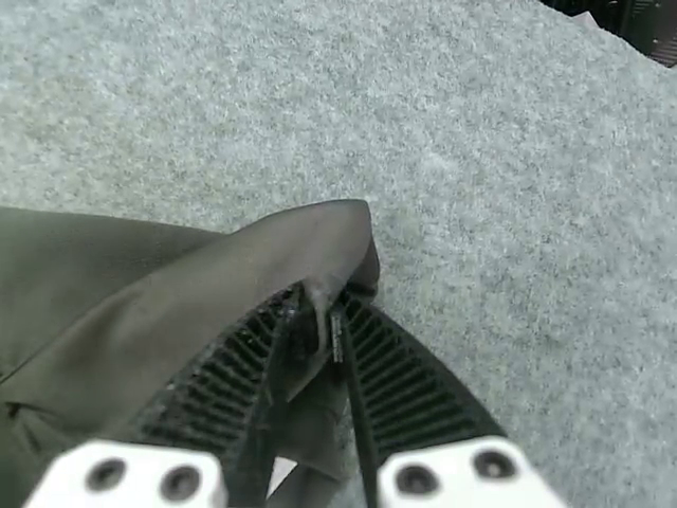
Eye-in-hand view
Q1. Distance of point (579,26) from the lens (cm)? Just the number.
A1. 24.5

